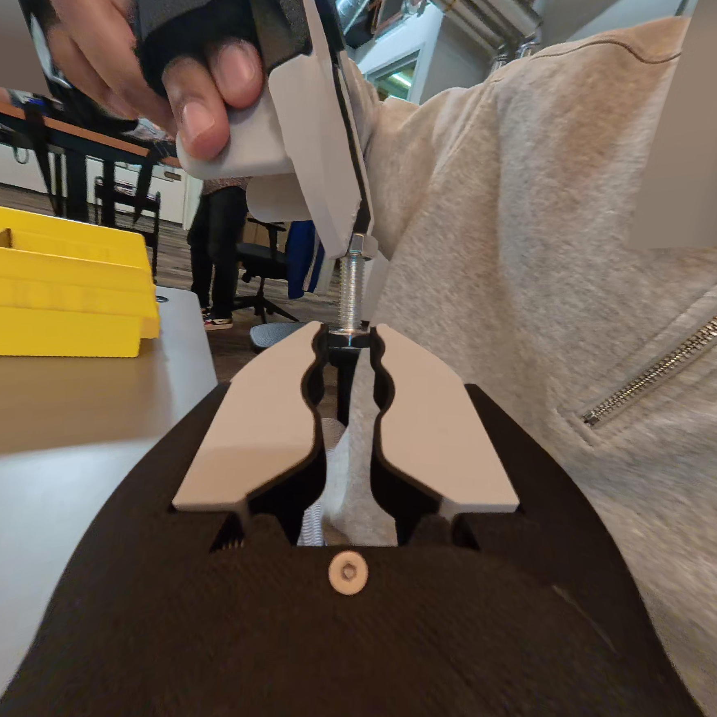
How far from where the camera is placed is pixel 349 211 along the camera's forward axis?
0.366 feet

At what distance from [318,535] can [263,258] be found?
7.110 feet

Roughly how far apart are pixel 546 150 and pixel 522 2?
10.325 ft

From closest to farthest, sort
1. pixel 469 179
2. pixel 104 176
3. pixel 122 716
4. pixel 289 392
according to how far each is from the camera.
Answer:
pixel 122 716
pixel 289 392
pixel 469 179
pixel 104 176

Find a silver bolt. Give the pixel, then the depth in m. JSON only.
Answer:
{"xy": [350, 292], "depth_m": 0.121}

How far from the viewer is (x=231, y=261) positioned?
6.683 feet

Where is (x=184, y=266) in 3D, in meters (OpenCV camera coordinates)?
(-1.854, -0.982, 3.430)

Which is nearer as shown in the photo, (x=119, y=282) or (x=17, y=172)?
(x=119, y=282)

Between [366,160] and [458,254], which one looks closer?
[458,254]

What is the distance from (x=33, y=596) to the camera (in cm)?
15.4

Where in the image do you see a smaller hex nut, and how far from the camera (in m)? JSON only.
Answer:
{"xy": [357, 243], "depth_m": 0.118}

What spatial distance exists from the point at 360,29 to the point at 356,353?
173.49 inches

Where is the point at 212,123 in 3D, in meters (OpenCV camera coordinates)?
(-0.046, -0.075, 0.101)

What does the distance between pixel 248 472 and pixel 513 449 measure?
0.059 metres

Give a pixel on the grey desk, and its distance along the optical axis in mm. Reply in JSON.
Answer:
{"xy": [68, 423], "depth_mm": 251}

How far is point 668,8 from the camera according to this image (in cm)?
181.8

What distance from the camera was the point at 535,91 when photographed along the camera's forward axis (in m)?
0.225

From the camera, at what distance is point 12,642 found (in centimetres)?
13.9

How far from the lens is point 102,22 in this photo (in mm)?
102

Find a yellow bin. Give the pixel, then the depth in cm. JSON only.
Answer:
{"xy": [47, 296], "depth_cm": 28.5}

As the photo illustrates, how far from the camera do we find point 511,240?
0.231 meters
